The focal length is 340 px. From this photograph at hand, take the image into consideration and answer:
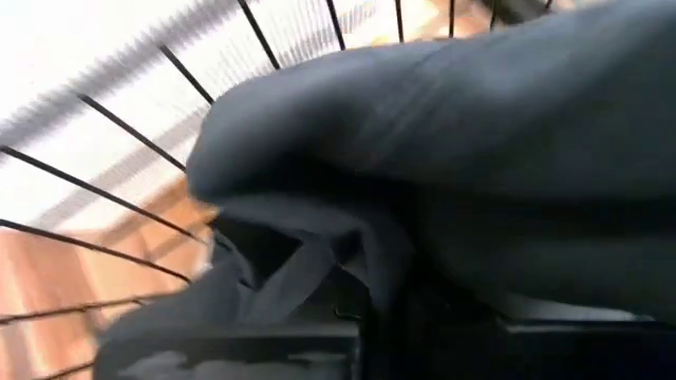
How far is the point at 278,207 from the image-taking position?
7.9cm

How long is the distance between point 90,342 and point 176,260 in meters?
0.071

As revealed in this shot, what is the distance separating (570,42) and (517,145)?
15 mm

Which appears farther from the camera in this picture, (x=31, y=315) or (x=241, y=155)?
(x=31, y=315)

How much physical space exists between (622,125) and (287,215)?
6.2cm

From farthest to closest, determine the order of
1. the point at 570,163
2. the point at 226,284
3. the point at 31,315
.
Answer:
the point at 31,315, the point at 226,284, the point at 570,163

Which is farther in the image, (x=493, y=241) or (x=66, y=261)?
(x=66, y=261)

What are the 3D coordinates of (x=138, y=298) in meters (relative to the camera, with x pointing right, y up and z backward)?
(-0.130, -0.067, -0.214)

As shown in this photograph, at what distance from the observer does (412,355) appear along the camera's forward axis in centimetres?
6.9

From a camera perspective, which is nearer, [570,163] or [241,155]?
[570,163]

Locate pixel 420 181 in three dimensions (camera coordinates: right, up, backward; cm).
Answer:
(1.4, 0.2, -6.2)

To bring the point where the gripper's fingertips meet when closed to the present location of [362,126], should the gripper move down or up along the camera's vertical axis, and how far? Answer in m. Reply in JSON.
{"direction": "up", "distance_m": 0.030}

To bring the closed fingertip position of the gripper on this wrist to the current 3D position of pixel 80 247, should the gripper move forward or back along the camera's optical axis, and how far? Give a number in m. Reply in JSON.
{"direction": "forward", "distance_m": 0.121}

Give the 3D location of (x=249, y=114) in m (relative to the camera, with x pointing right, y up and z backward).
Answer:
(-0.019, 0.015, -0.069)

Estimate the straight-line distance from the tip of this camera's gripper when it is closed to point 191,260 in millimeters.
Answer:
155

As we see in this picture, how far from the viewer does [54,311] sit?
0.220 meters

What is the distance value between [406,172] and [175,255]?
8.02 inches

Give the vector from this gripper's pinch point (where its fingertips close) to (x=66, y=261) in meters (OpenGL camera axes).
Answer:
(-0.198, -0.028, -0.119)

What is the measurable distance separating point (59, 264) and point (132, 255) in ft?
0.173

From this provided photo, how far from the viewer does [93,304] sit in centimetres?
21.8

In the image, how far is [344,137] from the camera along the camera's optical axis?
2.46 inches

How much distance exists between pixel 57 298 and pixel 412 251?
0.840 feet

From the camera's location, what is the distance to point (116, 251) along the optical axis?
0.741ft

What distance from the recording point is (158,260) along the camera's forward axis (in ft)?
0.725

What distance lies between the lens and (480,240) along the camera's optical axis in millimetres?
60

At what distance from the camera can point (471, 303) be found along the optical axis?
6.5 cm

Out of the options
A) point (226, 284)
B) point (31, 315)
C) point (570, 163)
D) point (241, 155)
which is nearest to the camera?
point (570, 163)
